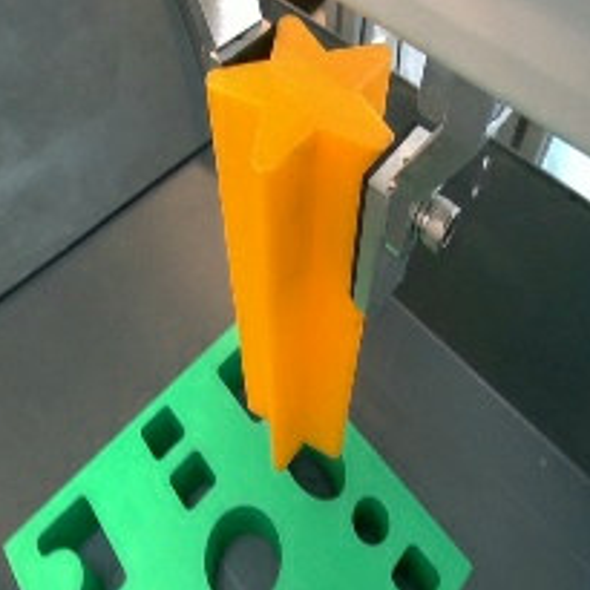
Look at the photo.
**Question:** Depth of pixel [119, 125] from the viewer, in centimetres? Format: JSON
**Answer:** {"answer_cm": 51.6}

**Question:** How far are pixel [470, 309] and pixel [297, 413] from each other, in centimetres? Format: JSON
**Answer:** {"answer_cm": 26.2}

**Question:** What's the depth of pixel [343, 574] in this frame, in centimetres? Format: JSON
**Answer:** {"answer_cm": 29.4}

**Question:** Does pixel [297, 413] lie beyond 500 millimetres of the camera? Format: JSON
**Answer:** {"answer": false}

